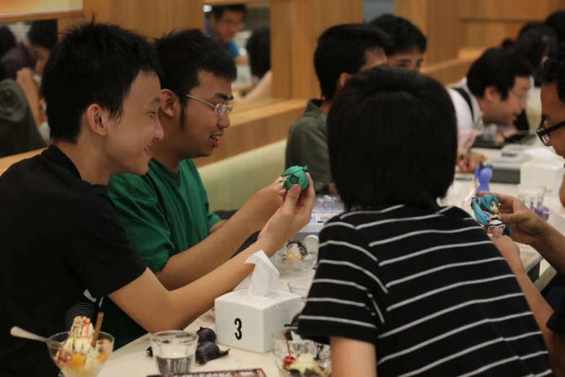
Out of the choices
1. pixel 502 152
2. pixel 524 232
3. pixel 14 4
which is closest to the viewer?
pixel 524 232

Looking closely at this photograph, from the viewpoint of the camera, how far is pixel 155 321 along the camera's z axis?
6.00 feet

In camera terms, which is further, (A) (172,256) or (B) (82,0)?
(B) (82,0)

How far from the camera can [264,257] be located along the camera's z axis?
1.92m

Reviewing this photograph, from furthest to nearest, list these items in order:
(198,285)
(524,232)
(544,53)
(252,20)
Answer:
(252,20), (544,53), (524,232), (198,285)

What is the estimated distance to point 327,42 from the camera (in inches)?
137

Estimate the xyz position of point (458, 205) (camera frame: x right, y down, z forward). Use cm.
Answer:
(70, 7, 310)

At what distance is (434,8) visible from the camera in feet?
21.2

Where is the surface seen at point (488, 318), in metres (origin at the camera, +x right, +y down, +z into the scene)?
(0.36, 0.22, 1.33)

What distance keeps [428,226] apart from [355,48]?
7.17 ft

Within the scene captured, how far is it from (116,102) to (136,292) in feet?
1.50

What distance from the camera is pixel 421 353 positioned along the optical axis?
1287 mm

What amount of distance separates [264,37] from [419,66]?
2.12 m

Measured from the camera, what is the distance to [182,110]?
8.15 ft

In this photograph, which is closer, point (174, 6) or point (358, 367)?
point (358, 367)

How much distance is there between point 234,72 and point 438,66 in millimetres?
4262

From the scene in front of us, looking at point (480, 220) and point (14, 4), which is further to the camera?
point (14, 4)

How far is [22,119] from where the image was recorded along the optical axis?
4066 millimetres

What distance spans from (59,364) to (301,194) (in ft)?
3.02

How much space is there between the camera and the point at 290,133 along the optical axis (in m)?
3.47

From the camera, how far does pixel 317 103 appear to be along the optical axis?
3527mm

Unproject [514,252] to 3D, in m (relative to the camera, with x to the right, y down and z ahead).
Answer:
(0.55, 0.15, 1.84)

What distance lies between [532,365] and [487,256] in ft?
0.68
